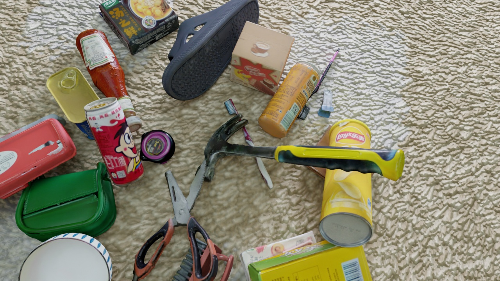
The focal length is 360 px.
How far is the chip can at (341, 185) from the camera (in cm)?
54.7
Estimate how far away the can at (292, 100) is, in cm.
66.1
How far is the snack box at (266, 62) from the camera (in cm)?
66.4
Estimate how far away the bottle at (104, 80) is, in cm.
64.2
